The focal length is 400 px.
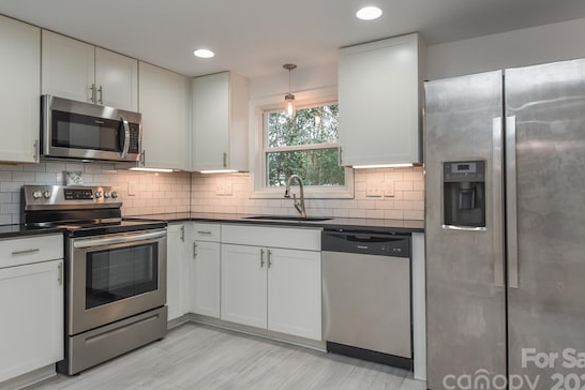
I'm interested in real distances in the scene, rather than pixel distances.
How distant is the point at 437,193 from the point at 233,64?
84.4 inches

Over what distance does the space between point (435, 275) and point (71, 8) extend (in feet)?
8.67

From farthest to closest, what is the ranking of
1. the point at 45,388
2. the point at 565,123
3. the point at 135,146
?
the point at 135,146 > the point at 45,388 > the point at 565,123

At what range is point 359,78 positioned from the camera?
2.94m

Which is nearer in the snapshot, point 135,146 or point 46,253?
point 46,253

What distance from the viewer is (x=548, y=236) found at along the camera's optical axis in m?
1.94

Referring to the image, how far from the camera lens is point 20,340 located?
2.31 meters

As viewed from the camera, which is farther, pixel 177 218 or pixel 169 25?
pixel 177 218

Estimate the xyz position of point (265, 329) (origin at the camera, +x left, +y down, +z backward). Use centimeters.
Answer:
(21, 104, -311)

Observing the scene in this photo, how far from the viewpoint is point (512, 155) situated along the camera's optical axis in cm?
199

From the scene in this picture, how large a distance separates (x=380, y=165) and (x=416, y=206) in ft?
1.49

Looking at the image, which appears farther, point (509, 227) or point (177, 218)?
point (177, 218)

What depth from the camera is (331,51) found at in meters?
3.15

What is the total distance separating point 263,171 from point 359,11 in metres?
1.89

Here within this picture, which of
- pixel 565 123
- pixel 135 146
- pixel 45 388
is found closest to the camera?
pixel 565 123

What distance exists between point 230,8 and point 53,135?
1.48 meters

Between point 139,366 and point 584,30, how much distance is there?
363 centimetres

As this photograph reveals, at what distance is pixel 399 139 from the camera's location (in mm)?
2794

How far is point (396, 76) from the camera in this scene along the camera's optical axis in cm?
280

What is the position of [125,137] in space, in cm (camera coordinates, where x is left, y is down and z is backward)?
(132, -46, -313)

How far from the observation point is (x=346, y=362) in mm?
2710

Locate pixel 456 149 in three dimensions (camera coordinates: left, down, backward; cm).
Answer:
(-89, -25, -215)

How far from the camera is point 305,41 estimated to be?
9.53 feet
